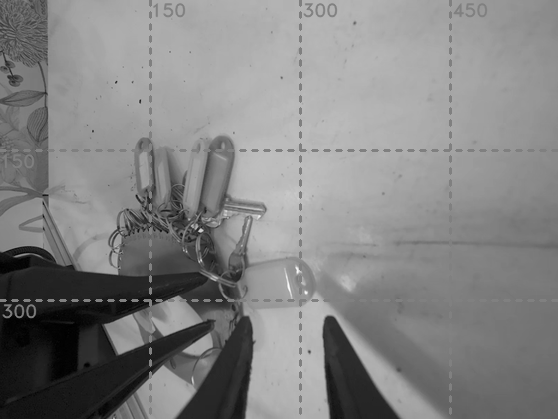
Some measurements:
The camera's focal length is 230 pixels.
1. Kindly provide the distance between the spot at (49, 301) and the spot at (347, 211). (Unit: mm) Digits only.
139
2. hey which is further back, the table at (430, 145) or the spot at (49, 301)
spot at (49, 301)
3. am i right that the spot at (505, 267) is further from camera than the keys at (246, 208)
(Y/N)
N
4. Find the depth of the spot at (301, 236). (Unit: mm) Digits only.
115
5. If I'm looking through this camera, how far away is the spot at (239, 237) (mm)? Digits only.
142
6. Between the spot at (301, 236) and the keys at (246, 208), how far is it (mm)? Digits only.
38
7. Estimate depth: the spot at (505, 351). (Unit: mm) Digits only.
73
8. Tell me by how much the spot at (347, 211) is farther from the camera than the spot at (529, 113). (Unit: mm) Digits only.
36
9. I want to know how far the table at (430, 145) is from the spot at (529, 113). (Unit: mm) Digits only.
24
